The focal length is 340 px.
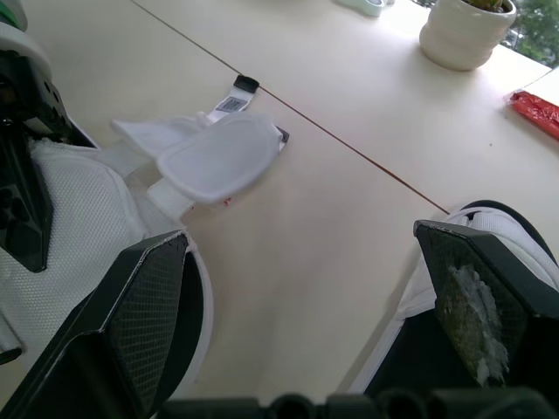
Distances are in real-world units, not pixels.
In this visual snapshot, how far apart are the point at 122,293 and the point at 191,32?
39.3cm

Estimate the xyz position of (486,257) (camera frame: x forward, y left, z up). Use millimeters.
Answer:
(70, -43, -10)

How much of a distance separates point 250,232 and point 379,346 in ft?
0.358

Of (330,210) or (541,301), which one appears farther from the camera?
(330,210)

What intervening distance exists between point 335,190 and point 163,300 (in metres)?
0.211

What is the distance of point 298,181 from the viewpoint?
0.279m

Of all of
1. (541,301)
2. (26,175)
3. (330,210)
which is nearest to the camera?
(541,301)

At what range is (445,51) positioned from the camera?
422 mm

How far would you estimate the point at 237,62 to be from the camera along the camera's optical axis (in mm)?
362

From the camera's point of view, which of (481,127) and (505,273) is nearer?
(505,273)

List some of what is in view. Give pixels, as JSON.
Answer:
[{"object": "loose straps", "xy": [213, 153]}]

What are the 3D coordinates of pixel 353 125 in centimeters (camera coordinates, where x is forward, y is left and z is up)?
(32.9, -7.1, 8.2)

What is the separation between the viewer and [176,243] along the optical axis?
9.8 cm

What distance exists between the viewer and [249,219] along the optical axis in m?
0.246

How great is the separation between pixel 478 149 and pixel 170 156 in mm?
301

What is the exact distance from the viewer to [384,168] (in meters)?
0.300

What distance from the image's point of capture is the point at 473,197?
0.295 m

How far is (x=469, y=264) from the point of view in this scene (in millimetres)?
74
